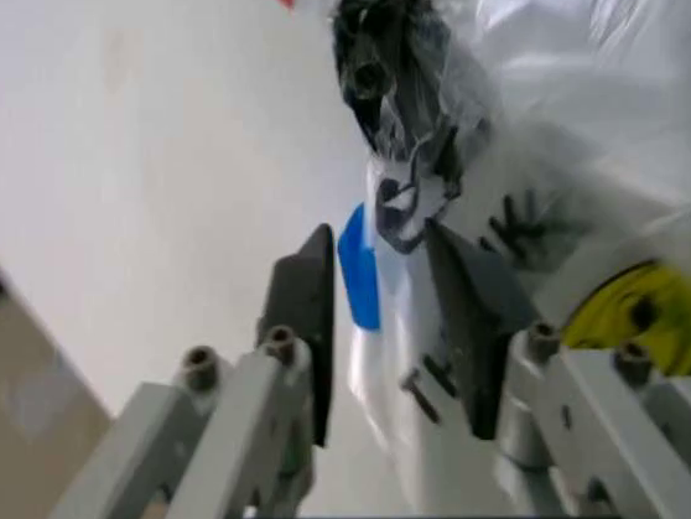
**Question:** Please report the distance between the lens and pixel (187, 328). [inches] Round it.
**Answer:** 22in.

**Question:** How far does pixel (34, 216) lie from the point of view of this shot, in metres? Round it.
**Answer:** 0.67m.

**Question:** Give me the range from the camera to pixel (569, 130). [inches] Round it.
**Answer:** 9in.

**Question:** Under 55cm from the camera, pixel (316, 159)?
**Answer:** Yes.

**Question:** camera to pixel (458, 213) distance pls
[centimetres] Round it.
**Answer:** 28cm.

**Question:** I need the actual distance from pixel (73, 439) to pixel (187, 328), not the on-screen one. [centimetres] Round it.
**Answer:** 180cm.

